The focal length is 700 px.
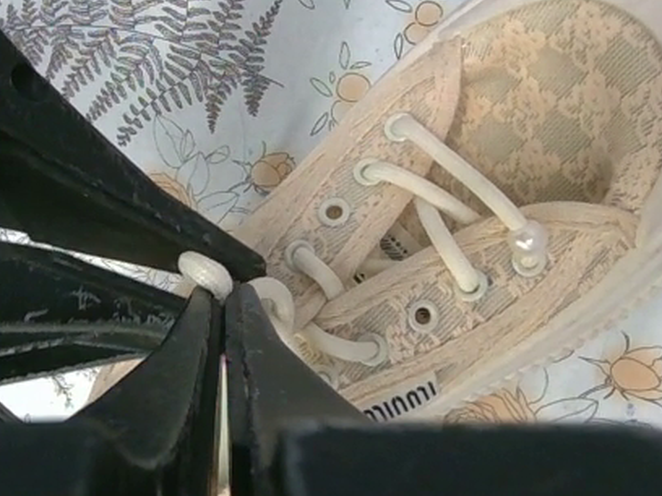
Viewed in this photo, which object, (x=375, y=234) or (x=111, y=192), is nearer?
(x=111, y=192)

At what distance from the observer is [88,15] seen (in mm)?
303

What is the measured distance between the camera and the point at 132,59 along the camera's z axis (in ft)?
0.966

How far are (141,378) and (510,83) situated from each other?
0.505 ft

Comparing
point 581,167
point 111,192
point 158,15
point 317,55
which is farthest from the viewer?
point 158,15

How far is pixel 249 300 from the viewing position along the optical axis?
0.132 m

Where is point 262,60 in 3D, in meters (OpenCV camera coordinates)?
(-0.028, -0.074, 0.274)

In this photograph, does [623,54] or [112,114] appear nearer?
[623,54]

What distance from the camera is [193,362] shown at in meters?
0.098

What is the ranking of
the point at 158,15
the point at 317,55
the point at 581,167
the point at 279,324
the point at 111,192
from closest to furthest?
the point at 111,192
the point at 279,324
the point at 581,167
the point at 317,55
the point at 158,15

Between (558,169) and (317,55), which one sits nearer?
(558,169)

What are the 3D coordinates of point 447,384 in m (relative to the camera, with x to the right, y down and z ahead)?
(0.030, 0.037, 0.197)

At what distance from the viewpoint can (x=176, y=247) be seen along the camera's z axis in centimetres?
16.8

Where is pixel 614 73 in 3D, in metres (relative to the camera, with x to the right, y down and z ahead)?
(0.072, -0.046, 0.192)

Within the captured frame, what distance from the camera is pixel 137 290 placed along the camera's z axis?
0.498 feet

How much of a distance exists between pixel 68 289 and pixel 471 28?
0.132m

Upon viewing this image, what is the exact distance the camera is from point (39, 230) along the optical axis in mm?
177

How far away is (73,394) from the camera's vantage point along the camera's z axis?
300 millimetres

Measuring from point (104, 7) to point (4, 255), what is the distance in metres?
0.207

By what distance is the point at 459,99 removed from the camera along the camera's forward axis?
0.686 feet

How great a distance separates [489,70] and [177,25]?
0.470ft

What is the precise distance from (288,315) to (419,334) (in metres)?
0.036

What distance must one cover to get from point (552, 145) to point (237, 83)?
127 mm
